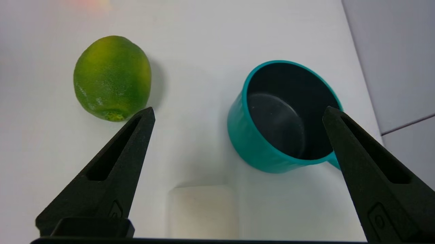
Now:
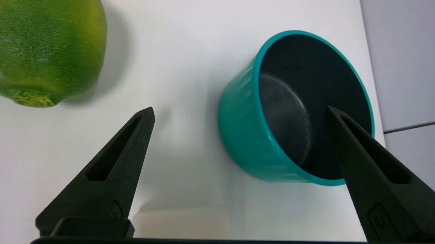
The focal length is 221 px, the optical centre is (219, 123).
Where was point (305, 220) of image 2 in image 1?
[305, 206]
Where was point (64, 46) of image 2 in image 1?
[131, 85]
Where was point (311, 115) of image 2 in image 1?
[305, 122]
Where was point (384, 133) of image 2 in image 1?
[382, 134]
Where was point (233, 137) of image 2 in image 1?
[237, 138]
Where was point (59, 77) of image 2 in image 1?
[128, 103]
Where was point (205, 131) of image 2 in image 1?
[218, 136]
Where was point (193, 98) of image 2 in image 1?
[208, 114]
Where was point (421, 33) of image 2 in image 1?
[398, 48]
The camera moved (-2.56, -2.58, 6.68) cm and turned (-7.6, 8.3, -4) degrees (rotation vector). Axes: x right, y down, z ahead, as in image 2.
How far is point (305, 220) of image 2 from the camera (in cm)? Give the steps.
Match in image 1: (305, 206)
Lens distortion: small
With the camera's turn undone = (305, 206) rotated by (7.6, -8.3, 4) degrees = (263, 175)
Parallax in y = 175 - 220 = -45 px
Pixels from centre = 175 - 123 = 52 px
Depth = (focal length * move down - pixels from centre * move ahead) / parallax = (221 * (-2.58) - 52 * 6.68) / (-45) = (-570.18 - 347.36) / (-45) = -917.54 / (-45) = 20.4 cm
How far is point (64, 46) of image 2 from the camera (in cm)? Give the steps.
Match in image 1: (131, 85)
Lens distortion: small
With the camera's turn undone = (131, 85) rotated by (7.6, -8.3, 4) degrees = (92, 42)
Parallax in x = 92 - 64 = 28 px
Pixels from centre = 92 - 219 = -127 px
Depth = (focal length * move right - pixels from centre * move ahead) / parallax = (221 * (-2.56) - (-127) * 6.68) / 28 = (-565.76 - (-848.36)) / 28 = 282.6 / 28 = 10.1 cm
